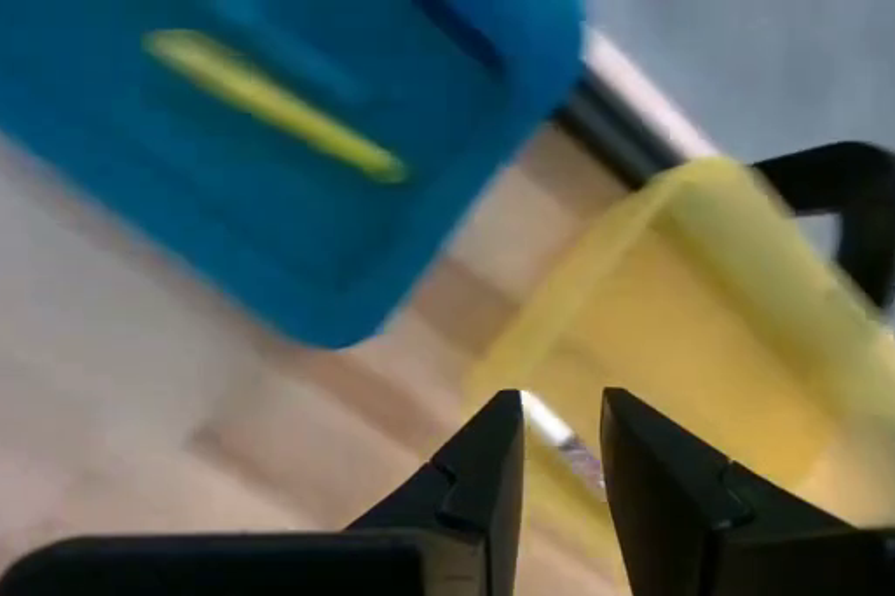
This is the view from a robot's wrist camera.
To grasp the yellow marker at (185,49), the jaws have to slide left.
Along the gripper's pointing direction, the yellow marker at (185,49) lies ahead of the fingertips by 11.0 centimetres.
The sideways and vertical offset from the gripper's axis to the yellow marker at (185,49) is 11.9 centimetres left and 7.3 centimetres up.
